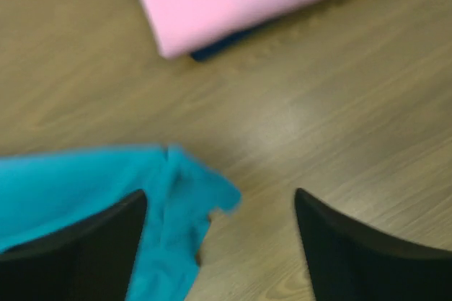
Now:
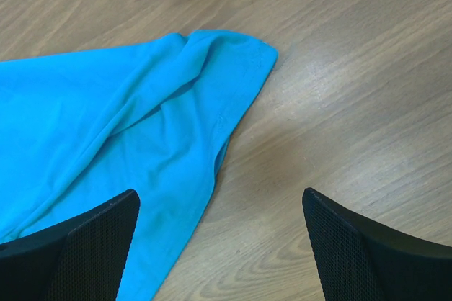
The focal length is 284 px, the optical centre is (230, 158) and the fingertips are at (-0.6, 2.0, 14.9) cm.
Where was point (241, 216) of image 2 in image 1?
[232, 259]
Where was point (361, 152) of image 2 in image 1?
[335, 200]
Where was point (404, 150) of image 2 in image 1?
[370, 198]
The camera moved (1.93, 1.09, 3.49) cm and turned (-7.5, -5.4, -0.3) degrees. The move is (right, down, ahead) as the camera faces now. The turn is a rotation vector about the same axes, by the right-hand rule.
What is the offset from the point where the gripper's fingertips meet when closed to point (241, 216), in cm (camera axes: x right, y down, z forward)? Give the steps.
Same point in image 1: (232, 259)
Lens distortion: small
Without the rotation = (232, 259) rotated by (7.5, 5.4, 0.3) degrees = (258, 219)
Disparity in x = 258 − 241 = 17 px
Pixels from centre = 258 − 230 = 28 px
Depth = (focal length × move right − pixels from centre × move ahead) / disparity = (284 × 1.93 − 28 × 3.49) / 17 = (548.12 − 97.72) / 17 = 450.4 / 17 = 26.5 cm
Right of the camera = (x − centre x) × depth / focal length = (241 − 230) × 26.5 / 284 = 1.0 cm
Down from the camera = (y − centre y) × depth / focal length = (216 − 158) × 26.5 / 284 = 5.4 cm
Offset = (right, down, depth) − fingertips = (1.0, 5.4, 26.5) − (-0.6, 2.0, 14.9) = (1.6, 3.4, 11.6) cm
Would the fingertips close on that exact spot? no
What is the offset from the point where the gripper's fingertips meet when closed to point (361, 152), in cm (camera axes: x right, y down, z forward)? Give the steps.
Same point in image 1: (335, 200)
Lens distortion: small
Without the rotation = (335, 200) rotated by (7.5, 5.4, 0.3) degrees = (365, 164)
Disparity in y = 164 − 152 = 12 px
Pixels from centre = 164 − 158 = 6 px
Depth = (focal length × move down − pixels from centre × move ahead) / disparity = (284 × 1.09 − 6 × 3.49) / 12 = (309.56 − 20.94) / 12 = 288.62 / 12 = 24.1 cm
Right of the camera = (x − centre x) × depth / focal length = (361 − 230) × 24.1 / 284 = 11.1 cm
Down from the camera = (y − centre y) × depth / focal length = (152 − 158) × 24.1 / 284 = -0.5 cm
Offset = (right, down, depth) − fingertips = (11.1, -0.5, 24.1) − (-0.6, 2.0, 14.9) = (11.7, -2.5, 9.2) cm
Would the fingertips close on that exact spot? no
